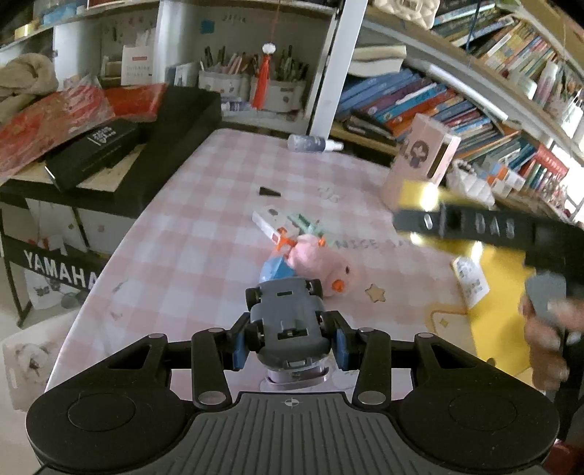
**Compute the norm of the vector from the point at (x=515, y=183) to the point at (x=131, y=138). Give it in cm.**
I get 92.3 cm.

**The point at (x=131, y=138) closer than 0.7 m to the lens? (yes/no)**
Yes.

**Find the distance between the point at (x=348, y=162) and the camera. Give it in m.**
About 0.531 m.

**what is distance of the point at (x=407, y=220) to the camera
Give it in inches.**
I'd say 6.6 in.

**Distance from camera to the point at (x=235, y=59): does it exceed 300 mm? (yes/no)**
Yes.

